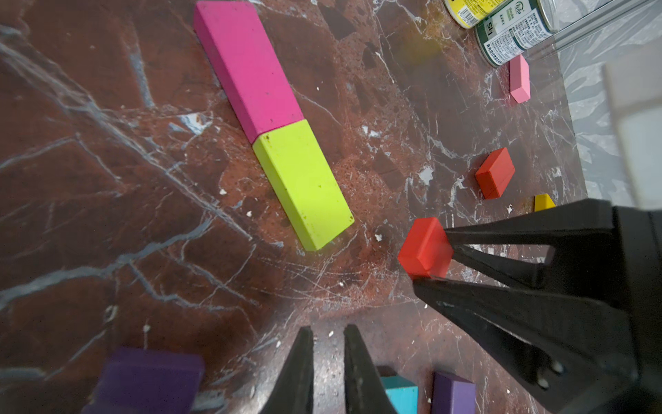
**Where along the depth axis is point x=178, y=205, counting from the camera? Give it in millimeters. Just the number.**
100

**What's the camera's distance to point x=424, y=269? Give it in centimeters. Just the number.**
12.8

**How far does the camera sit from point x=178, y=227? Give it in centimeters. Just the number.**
9.9

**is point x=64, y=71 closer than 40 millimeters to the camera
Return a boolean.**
false

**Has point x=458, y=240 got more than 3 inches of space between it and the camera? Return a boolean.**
true

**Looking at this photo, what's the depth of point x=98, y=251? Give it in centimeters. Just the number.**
8.5

